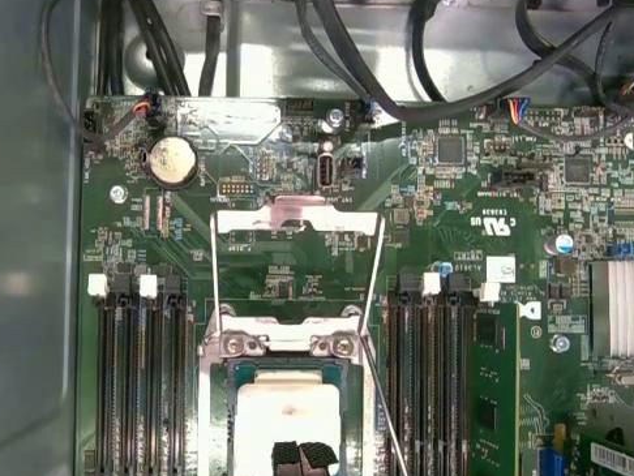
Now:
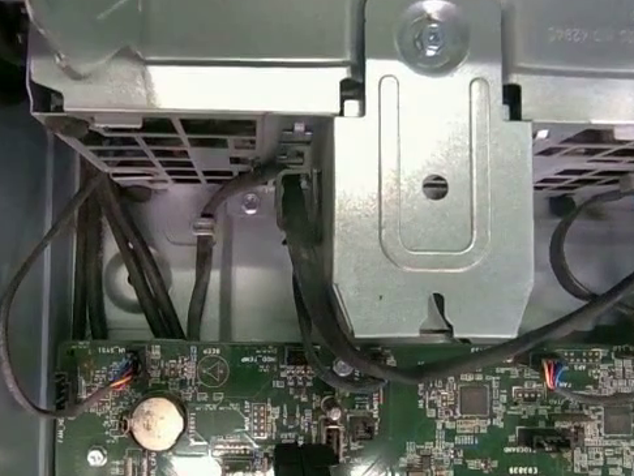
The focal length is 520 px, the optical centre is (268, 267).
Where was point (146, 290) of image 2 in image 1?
[162, 61]
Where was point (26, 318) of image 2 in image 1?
[60, 51]
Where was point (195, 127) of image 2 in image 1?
out of view
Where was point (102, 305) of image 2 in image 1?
[122, 78]
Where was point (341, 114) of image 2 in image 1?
out of view
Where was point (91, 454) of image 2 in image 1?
[114, 193]
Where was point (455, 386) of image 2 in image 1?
[434, 138]
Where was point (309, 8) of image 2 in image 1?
out of view
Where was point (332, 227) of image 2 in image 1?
out of view
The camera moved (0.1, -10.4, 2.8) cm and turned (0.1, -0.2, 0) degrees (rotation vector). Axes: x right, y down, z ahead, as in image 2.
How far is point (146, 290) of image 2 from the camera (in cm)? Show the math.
Same point in image 1: (162, 61)
Lens distortion: small
With the camera's turn undone = (162, 61) rotated by (-0.1, 0.2, 0) degrees = (164, 62)
Parallax in y = 62 − 290 = -228 px
Pixels from centre = 62 − 267 = -205 px
Depth = (focal length × move down − pixels from centre × move ahead) / parallax = (520 × (-10.4) − (-205) × 2.8) / (-228) = (-5408 − (-574)) / (-228) = -4834 / (-228) = 21.2 cm
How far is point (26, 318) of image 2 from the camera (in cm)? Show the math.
Same point in image 1: (60, 51)
Lens distortion: small
With the camera's turn undone = (60, 51) rotated by (-0.1, 0.2, 0) degrees = (62, 52)
Parallax in y = 52 − 318 = -266 px
Pixels from centre = 52 − 267 = -215 px
Depth = (focal length × move down − pixels from centre × move ahead) / parallax = (520 × (-10.4) − (-215) × 2.8) / (-266) = (-5408 − (-602)) / (-266) = -4806 / (-266) = 18.1 cm
